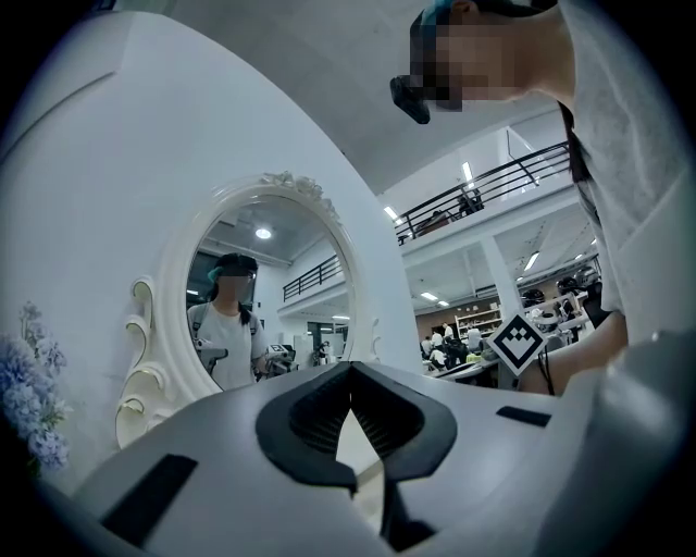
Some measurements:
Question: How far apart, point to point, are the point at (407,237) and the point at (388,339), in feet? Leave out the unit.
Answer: 10.2

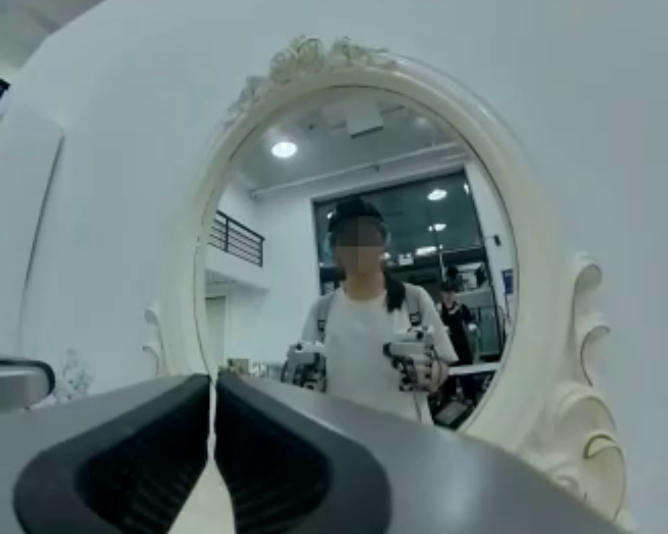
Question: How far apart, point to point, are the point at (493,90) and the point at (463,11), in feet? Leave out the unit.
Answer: 0.6

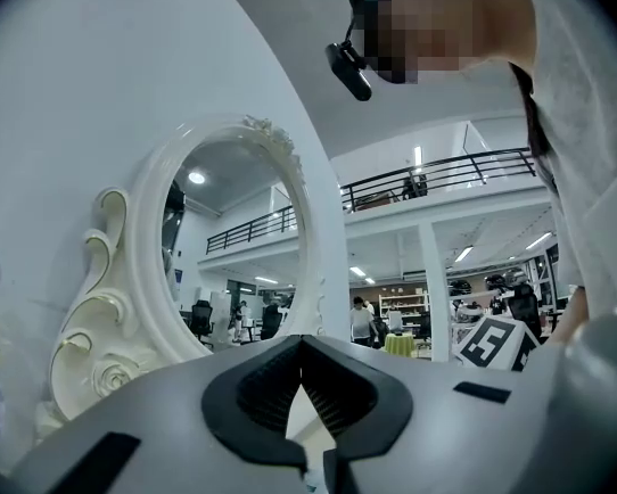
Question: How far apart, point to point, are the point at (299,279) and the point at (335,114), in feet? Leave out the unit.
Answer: 13.3

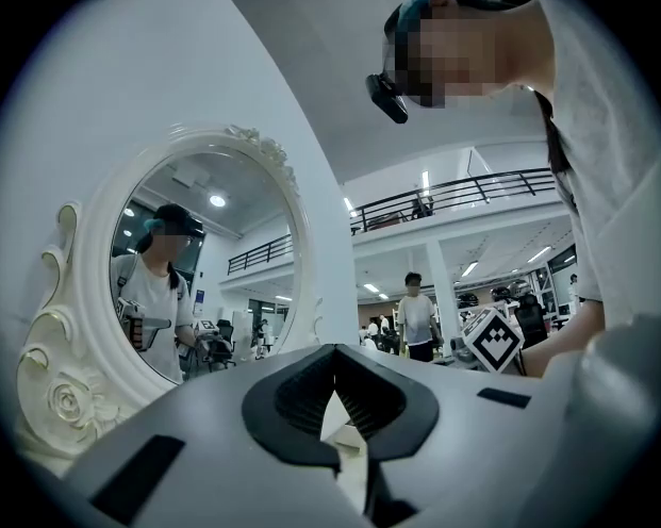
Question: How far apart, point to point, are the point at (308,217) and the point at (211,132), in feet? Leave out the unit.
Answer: 1.3

